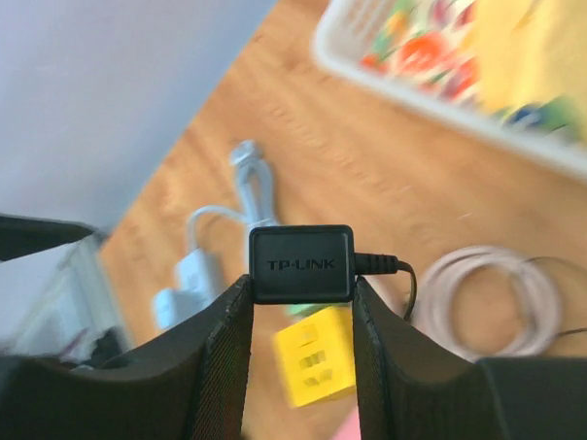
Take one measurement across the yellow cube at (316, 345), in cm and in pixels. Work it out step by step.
Actual span: about 6.0 cm
Opposite edges: (308, 316), (330, 397)
Apparent span = sqrt((330 - 308)^2 + (397 - 316)^2) = 84 px
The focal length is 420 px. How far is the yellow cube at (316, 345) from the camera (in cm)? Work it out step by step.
Distance from the camera = focal length * actual span / apparent span = 420 * 6.0 / 84 = 30.0 cm
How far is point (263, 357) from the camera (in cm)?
44.5
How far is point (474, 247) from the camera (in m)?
0.350
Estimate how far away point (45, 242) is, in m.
0.242
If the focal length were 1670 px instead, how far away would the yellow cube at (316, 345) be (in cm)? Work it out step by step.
Distance from the camera = focal length * actual span / apparent span = 1670 * 6.0 / 84 = 119.3 cm
